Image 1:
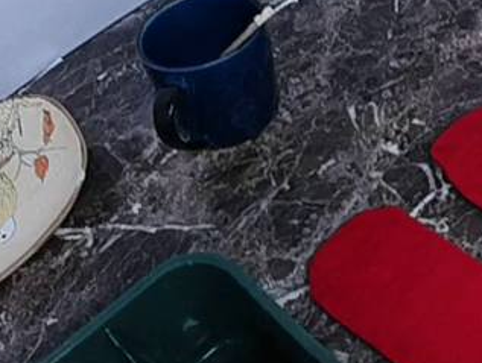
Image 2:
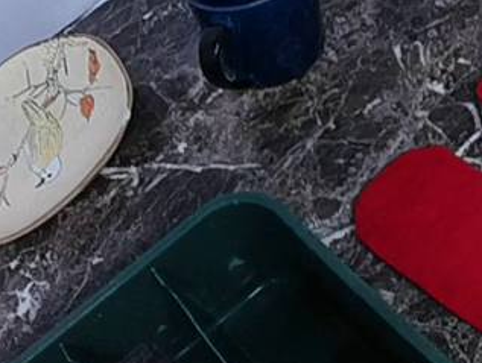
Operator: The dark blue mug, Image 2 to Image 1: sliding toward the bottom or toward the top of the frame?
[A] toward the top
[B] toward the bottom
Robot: [B] toward the bottom
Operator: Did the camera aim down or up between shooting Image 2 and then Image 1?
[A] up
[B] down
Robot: [A] up
